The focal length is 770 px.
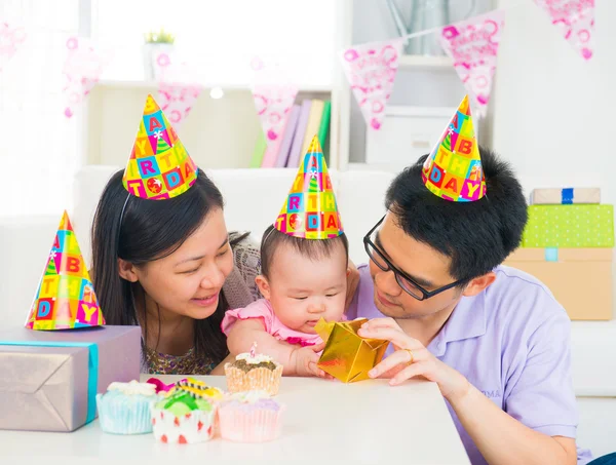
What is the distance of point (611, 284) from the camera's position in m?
2.70

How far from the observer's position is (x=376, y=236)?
1411 mm

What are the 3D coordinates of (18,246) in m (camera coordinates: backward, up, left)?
(-2.31, -0.04, 0.87)

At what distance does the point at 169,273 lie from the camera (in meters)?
1.46

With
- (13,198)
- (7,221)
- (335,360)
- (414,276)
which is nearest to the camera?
(335,360)

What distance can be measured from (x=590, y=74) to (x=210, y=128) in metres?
1.64

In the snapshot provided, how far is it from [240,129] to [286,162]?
12.6 inches

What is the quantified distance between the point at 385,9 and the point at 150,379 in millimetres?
2809

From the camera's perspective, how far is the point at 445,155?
51.6 inches

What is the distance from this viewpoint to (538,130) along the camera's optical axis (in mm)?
3281

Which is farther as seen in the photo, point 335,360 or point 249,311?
point 249,311

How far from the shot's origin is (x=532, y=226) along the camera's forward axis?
8.82ft

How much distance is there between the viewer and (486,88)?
314 cm

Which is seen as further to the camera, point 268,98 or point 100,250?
point 268,98

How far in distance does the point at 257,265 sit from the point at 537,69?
195 centimetres

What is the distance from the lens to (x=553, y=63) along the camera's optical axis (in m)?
3.24

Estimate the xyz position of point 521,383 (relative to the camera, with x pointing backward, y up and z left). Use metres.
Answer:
(-1.34, -0.26, -0.37)

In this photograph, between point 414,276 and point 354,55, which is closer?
point 414,276

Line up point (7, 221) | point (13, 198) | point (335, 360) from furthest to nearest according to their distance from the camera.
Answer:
point (13, 198)
point (7, 221)
point (335, 360)

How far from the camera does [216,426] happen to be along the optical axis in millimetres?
847

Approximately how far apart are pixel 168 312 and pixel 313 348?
0.52m

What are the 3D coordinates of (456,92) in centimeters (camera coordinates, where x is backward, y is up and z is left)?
(-350, 63, -67)

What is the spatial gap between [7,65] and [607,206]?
7.56 ft
